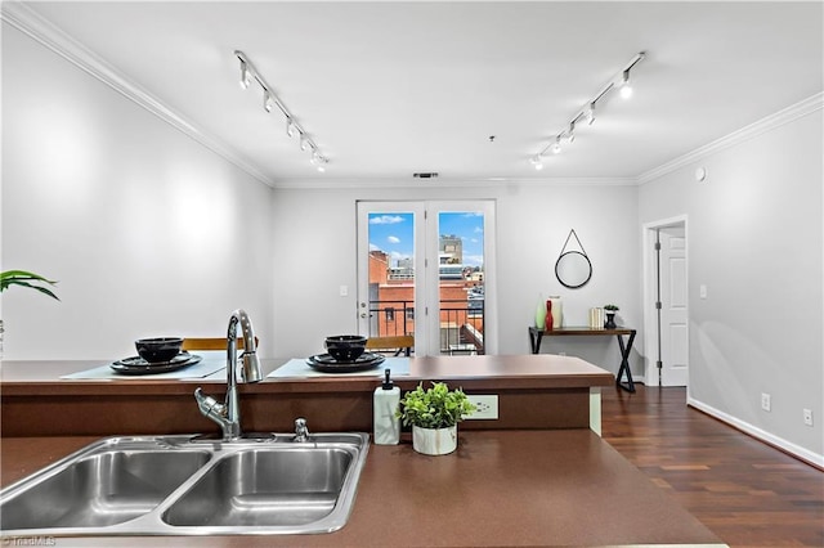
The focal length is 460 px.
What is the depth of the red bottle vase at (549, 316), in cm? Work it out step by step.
Edge pixels: (550, 298), (548, 331)
Real span ≈ 38.1 cm
Span in pixels = √((550 - 548)² + (331 - 298)²) = 33 px
Depth = focal length · real span / span in pixels = 460 · 38.1 / 33 = 531.1 cm
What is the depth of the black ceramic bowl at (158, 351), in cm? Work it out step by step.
Edge pixels: (135, 347), (182, 344)
Real span ≈ 14.6 cm
Span in pixels = √((182 - 135)² + (347 - 344)²) = 47 px
Depth = focal length · real span / span in pixels = 460 · 14.6 / 47 = 142.9 cm
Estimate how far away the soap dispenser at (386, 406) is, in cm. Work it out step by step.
Edge pixels: (387, 368), (386, 445)
Real span ≈ 20.2 cm
Span in pixels = √((387 - 386)² + (445 - 368)²) = 77 px
Depth = focal length · real span / span in pixels = 460 · 20.2 / 77 = 120.7 cm
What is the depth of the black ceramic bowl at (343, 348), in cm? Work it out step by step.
Edge pixels: (325, 345), (366, 343)
Real span ≈ 12.8 cm
Span in pixels = √((366 - 325)² + (345 - 343)²) = 41 px
Depth = focal length · real span / span in pixels = 460 · 12.8 / 41 = 143.6 cm
